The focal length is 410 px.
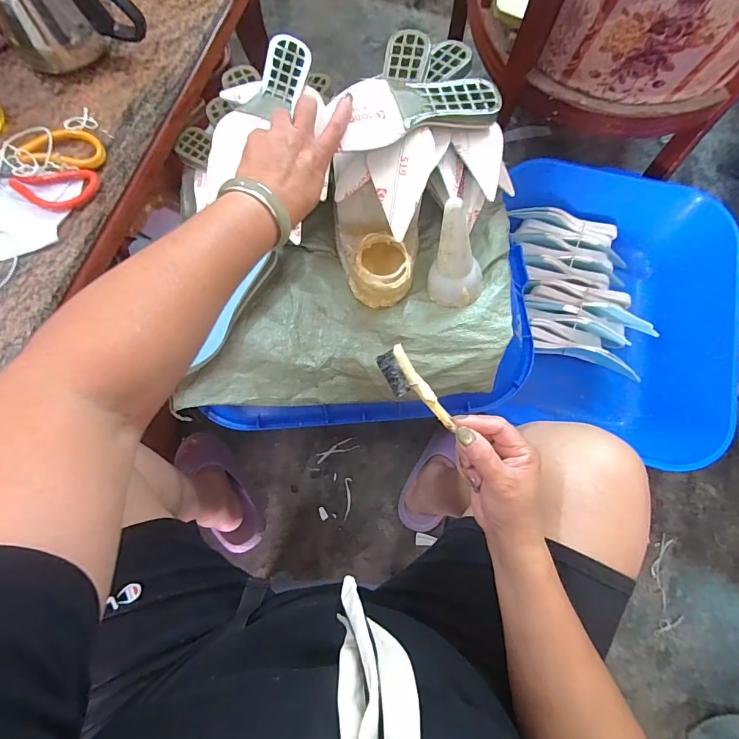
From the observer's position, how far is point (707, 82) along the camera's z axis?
68.8cm

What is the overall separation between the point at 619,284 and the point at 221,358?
0.877 m

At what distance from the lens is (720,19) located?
55.8cm

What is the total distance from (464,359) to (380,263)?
0.547 feet

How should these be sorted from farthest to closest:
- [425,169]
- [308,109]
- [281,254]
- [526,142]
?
[526,142] → [281,254] → [425,169] → [308,109]

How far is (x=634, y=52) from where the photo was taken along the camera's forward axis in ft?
2.055

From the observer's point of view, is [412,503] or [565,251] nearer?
[412,503]

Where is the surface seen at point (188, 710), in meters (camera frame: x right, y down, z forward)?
(-0.081, 0.154, 0.183)

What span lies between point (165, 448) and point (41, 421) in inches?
28.87

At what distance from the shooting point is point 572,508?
41.1 cm

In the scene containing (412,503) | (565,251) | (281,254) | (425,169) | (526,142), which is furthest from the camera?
(526,142)

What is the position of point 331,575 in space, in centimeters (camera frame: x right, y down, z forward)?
(-7.9, 42.3, 83.4)

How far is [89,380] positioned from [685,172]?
1416 mm

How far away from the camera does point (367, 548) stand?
2.797 feet

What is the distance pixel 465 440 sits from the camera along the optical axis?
1.155 feet

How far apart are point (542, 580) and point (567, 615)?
3.4cm

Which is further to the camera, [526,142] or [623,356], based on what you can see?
[526,142]

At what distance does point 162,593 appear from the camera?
1.273 ft

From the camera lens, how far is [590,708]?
320 mm

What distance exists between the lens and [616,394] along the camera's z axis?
0.905 m

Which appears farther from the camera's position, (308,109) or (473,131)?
(473,131)

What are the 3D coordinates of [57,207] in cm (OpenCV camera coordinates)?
(-38.3, -19.9, 49.8)

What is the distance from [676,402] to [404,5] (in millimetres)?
1323
